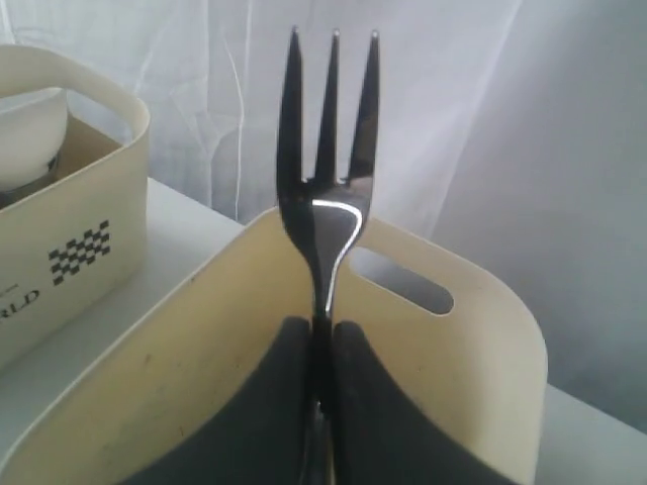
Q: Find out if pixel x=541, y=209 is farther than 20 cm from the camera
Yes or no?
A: yes
